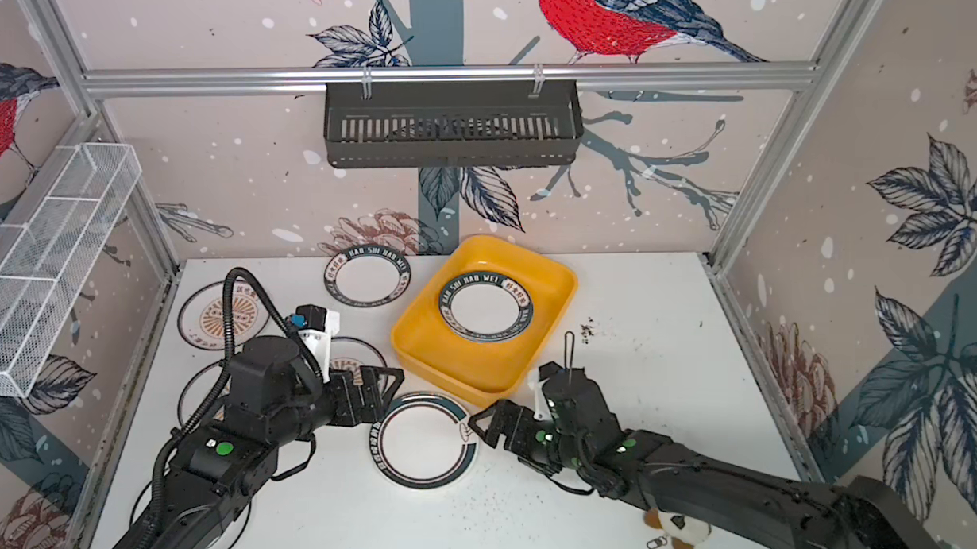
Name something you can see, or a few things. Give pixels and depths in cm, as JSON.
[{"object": "white wire mesh shelf", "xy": [30, 269], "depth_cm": 78.3}, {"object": "black hanging wire basket", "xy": [535, 124], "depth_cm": 95.2}]
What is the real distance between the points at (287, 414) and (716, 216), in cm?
99.9
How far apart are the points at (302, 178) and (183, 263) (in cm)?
34.4
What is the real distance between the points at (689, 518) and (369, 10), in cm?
82.2
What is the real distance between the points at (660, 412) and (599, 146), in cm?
49.3
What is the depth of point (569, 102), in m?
0.937
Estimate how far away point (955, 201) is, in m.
0.701
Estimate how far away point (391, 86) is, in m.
0.922
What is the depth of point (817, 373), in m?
0.965
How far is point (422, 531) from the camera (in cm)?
87.4
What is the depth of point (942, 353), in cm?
72.5
